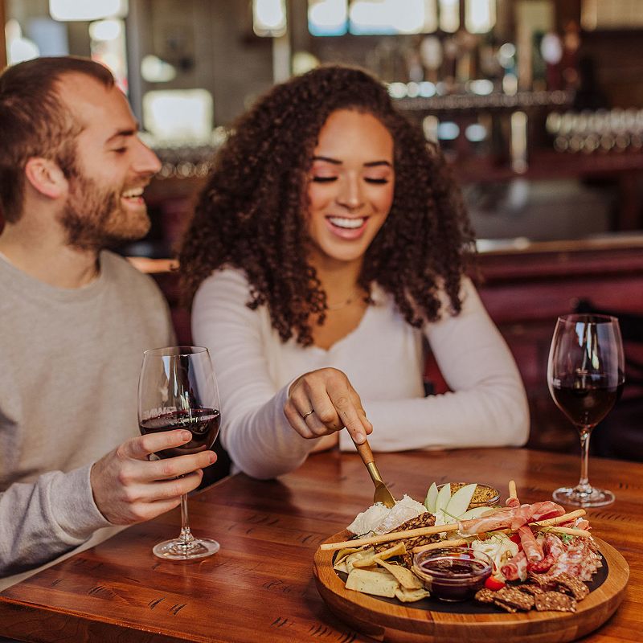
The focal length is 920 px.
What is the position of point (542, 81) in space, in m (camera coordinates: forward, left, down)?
(6.01, -1.43, -1.56)

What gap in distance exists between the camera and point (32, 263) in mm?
1777

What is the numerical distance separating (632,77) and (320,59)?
7.81 ft

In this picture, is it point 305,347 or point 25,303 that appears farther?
point 305,347

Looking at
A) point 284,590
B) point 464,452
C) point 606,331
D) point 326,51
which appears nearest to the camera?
point 284,590

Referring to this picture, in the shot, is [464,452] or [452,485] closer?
[452,485]

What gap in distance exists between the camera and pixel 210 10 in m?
7.17

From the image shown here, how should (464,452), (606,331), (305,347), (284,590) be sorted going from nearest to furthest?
1. (284,590)
2. (606,331)
3. (464,452)
4. (305,347)

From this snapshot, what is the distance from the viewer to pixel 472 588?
0.94 m

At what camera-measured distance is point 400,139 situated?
2172 millimetres

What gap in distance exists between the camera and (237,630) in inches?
39.3

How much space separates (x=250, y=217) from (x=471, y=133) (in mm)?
4316

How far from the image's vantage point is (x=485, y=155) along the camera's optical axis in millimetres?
6191

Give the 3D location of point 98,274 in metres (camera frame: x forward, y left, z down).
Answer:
(1.90, 0.46, -0.10)

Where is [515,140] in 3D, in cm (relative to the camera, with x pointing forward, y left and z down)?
(618, -130, -121)

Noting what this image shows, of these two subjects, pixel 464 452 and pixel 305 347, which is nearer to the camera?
pixel 464 452

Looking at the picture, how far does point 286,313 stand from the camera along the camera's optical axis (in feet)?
6.59

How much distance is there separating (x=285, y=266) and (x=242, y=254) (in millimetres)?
112

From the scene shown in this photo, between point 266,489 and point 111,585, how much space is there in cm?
42

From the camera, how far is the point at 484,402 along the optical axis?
5.97 feet

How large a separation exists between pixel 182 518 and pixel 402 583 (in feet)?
1.31

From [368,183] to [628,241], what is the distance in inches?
71.0

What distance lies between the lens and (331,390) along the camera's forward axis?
4.19ft
